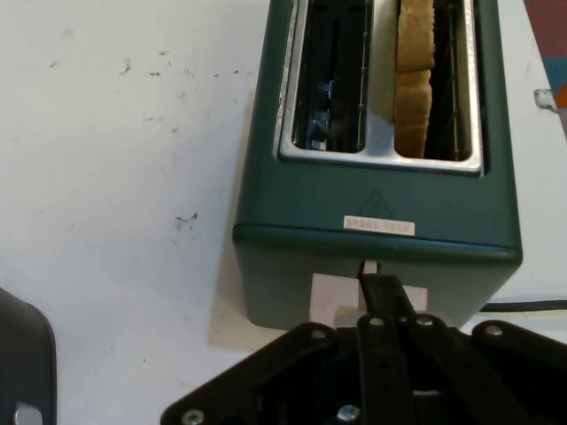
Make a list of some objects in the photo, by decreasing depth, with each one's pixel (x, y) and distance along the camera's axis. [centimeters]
- black cable: [547, 305]; 37.7 cm
- green toaster: [326, 188]; 24.0 cm
- bread slice: [415, 40]; 22.5 cm

